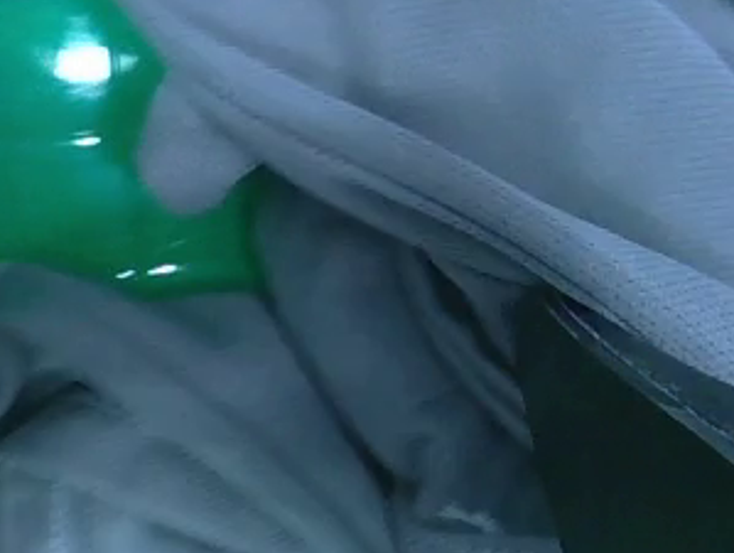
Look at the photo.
Query: What's the camera depth reading for pixel (580, 320)? Answer in a sentence.
Result: From the look of it, pixel (580, 320) is 0.134 m from the camera.
Query: What's the camera depth reading for pixel (713, 546)? Answer in a sentence.
Result: From the look of it, pixel (713, 546) is 0.091 m from the camera.
Query: What's the camera depth reading for pixel (104, 138)? Answer in a sentence.
Result: From the look of it, pixel (104, 138) is 0.175 m from the camera.
Query: What's the camera depth reading for pixel (278, 202)? Answer in a sentence.
Result: From the look of it, pixel (278, 202) is 0.185 m from the camera.
Query: What's the camera depth reading for pixel (551, 77)? Answer in a sentence.
Result: From the look of it, pixel (551, 77) is 0.145 m from the camera.
